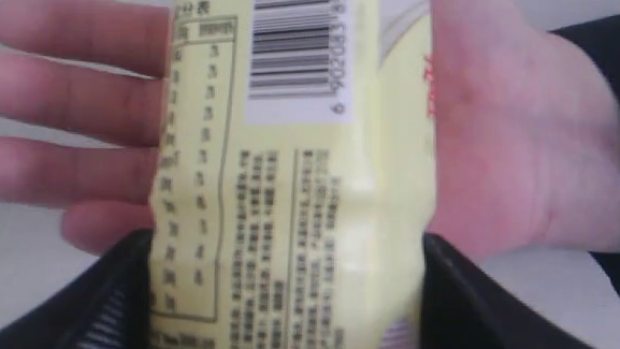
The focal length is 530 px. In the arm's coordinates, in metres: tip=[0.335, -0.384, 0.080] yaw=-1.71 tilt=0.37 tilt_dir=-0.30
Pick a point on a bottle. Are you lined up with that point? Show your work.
Bottle: pixel (299, 165)
Spot straight below the gripper: (293, 270)
Offset right in the picture ≈ -0.002 m
Offset up in the picture ≈ 0.026 m
Picture right, in the arm's axes = (cos(yaw), sin(yaw)) = (cos(-1.71), sin(-1.71)) = (-0.139, -0.990)
Picture up, in the arm's axes = (-sin(yaw), cos(yaw)) = (0.990, -0.139)
Move = offset right · picture right + offset up · picture up = -0.002 · (-0.139, -0.990) + 0.026 · (0.990, -0.139) = (0.026, -0.002) m
New position = tip + move = (0.335, -0.384) + (0.026, -0.002) = (0.361, -0.386) m
Distance to move = √(0.026² + (-0.002)²) = 0.026 m
Lined up (within 0.02 m)? 0.026 ≥ 0.02, so no
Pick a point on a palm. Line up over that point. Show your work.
Palm: pixel (503, 143)
Spot straight below the gripper: (293, 270)
Offset right in the picture ≈ 0.058 m
Offset up in the picture ≈ 0.028 m
Picture right, in the arm's axes = (cos(yaw), sin(yaw)) = (cos(-1.71), sin(-1.71)) = (-0.139, -0.990)
Picture up, in the arm's axes = (-sin(yaw), cos(yaw)) = (0.990, -0.139)
Move = offset right · picture right + offset up · picture up = 0.058 · (-0.139, -0.990) + 0.028 · (0.990, -0.139) = (0.020, -0.061) m
New position = tip + move = (0.335, -0.384) + (0.020, -0.061) = (0.355, -0.445) m
Distance to move = √(0.020² + (-0.061)²) = 0.064 m
Lined up before moving (within 0.02 m)? 0.064 ≥ 0.02, so no
